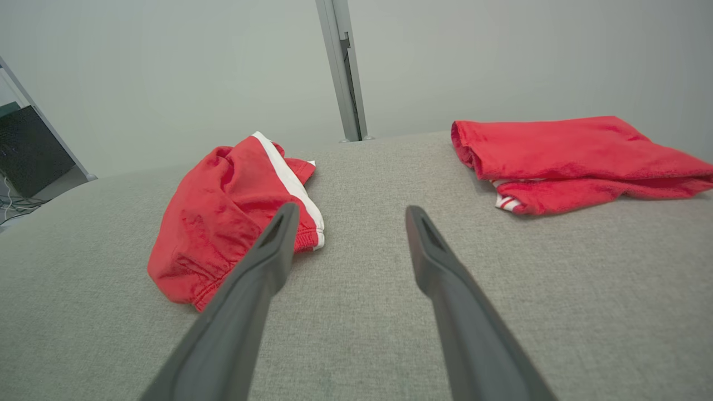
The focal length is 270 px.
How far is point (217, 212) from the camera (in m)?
0.199
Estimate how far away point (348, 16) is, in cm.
58.2
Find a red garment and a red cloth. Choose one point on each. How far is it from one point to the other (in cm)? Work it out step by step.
Red garment: pixel (234, 191), depth ≈ 21.8 cm
Red cloth: pixel (592, 162), depth ≈ 24.9 cm
Difference in the image plane ≈ 32.4 cm
Depth difference = 24.9 - 21.8 = 3.1 cm
Total distance = sqrt(difference in the image plane^2 + depth difference^2) = sqrt(32.4^2 + 3.1^2) = 32.5 cm
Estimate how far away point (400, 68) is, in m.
0.629
